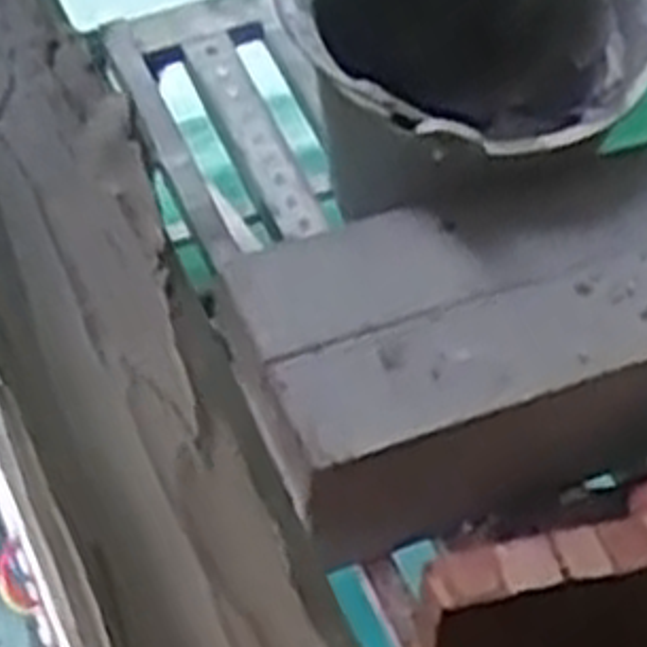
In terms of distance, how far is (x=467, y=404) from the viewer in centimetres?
117.0

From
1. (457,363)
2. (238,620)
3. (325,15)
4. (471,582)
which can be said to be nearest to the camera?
(238,620)

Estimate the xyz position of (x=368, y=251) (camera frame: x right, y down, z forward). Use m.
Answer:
(0.035, -0.056, 1.221)

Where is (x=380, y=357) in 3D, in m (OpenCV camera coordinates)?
(0.043, 0.026, 1.176)

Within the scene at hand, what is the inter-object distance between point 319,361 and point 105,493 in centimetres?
59.1

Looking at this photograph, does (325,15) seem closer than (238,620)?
No

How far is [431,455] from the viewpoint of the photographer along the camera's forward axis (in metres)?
1.164

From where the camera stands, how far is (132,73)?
1553mm

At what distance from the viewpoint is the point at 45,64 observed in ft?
2.317

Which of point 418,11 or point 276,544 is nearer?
point 276,544

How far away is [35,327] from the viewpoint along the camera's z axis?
0.625 meters

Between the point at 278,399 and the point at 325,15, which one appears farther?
the point at 325,15

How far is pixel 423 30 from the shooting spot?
1.389 m

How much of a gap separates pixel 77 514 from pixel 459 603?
0.553 meters

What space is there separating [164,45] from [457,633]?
2.583 feet

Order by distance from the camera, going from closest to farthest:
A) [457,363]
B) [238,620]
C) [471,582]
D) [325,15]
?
[238,620] → [471,582] → [457,363] → [325,15]

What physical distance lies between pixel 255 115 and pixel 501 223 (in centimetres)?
41.8

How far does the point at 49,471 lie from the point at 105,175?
148 mm

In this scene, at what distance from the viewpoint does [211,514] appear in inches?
23.18

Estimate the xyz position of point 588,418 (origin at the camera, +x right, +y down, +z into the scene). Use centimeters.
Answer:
(21.4, 7.7, 123.9)

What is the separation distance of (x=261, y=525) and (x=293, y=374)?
1.894ft

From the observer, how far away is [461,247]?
1239 mm

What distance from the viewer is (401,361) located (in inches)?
46.53
